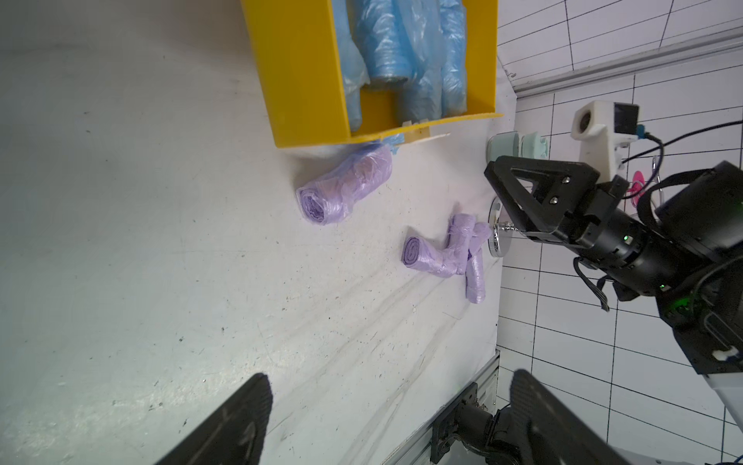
2cm of clearance, enough for the lilac roll at (329, 196)?
No

Estimate how far from the lens the blue roll at (380, 37) is.
Roughly 14.9cm

